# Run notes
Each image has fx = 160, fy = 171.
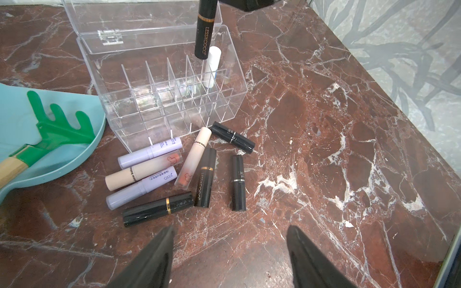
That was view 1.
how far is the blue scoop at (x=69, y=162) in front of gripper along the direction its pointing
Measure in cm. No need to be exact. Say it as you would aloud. nine centimetres
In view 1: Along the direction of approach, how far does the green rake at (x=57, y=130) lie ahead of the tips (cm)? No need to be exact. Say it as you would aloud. thirteen centimetres
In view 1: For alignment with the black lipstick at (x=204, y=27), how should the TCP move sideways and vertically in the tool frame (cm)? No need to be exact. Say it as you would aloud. left: three centimetres, up: twelve centimetres
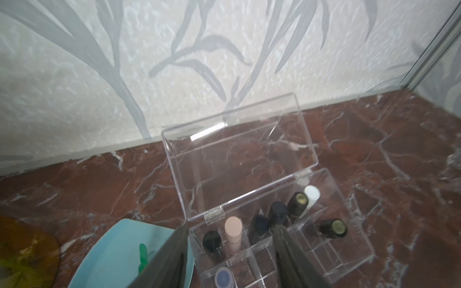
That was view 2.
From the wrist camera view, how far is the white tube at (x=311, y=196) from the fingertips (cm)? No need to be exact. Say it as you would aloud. sixteen centimetres
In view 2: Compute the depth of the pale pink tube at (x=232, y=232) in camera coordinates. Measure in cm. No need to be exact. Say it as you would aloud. sixteen centimetres
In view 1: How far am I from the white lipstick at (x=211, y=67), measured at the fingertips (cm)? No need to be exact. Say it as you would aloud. twenty-four centimetres
